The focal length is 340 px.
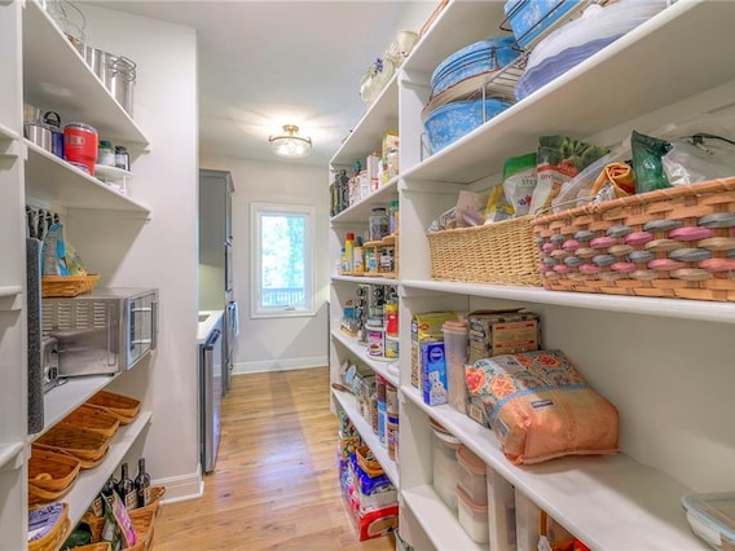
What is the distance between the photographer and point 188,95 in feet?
6.42

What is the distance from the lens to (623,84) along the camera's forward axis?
593 millimetres

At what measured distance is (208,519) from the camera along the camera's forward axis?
176 cm

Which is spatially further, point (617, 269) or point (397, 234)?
point (397, 234)

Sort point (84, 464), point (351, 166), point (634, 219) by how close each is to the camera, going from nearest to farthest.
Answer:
1. point (634, 219)
2. point (84, 464)
3. point (351, 166)

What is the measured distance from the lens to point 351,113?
117 inches

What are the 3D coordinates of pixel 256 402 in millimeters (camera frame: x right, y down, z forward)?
(-1012, 1176, 3209)

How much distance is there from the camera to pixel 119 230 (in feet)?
6.17

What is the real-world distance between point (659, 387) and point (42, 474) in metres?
1.83

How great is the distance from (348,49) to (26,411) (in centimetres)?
225

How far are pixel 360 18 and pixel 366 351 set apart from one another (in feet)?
5.85

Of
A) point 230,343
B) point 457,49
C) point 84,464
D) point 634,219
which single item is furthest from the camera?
point 230,343

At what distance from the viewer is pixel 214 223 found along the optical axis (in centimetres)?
304

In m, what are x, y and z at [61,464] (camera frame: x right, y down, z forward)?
(-1.10, 0.68, 1.28)

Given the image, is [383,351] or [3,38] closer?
[3,38]

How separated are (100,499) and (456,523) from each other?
4.54 ft

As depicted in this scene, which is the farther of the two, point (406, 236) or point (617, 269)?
point (406, 236)

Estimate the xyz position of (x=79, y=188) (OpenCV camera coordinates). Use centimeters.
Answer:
(-112, -34, 138)

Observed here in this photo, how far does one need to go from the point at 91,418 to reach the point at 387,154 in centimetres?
176

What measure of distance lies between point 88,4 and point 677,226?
2663 mm

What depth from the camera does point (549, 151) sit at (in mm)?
752

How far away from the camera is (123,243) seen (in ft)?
6.18

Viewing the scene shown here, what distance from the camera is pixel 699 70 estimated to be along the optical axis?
0.54 m
